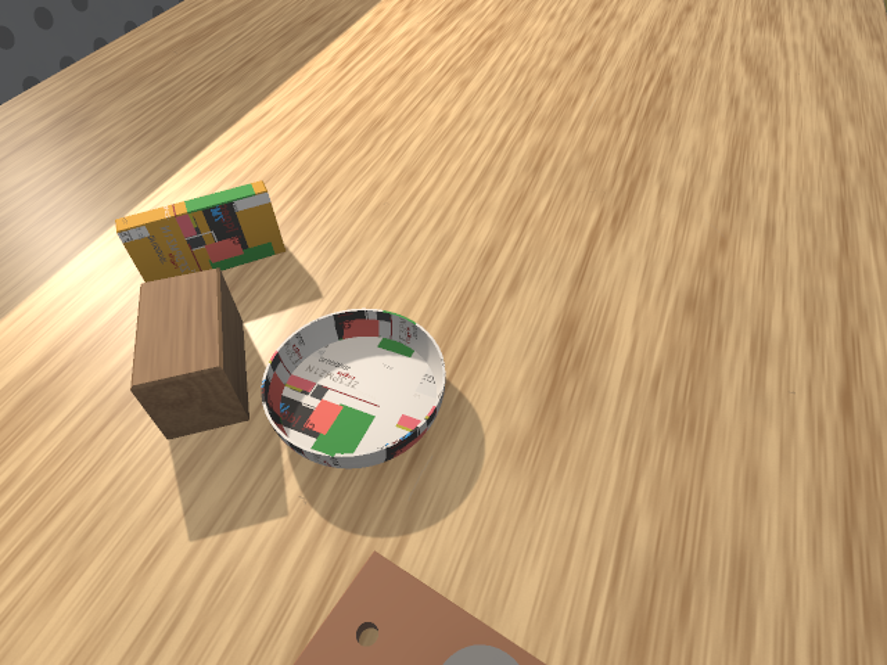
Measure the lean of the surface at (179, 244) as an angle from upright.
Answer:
about 0°
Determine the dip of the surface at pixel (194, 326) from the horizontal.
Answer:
about 0°
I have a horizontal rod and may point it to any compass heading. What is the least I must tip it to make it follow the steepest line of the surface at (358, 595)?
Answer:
about 0°
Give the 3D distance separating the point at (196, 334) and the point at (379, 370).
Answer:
about 9cm
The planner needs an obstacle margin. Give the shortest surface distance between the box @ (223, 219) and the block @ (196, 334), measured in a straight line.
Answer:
about 5cm
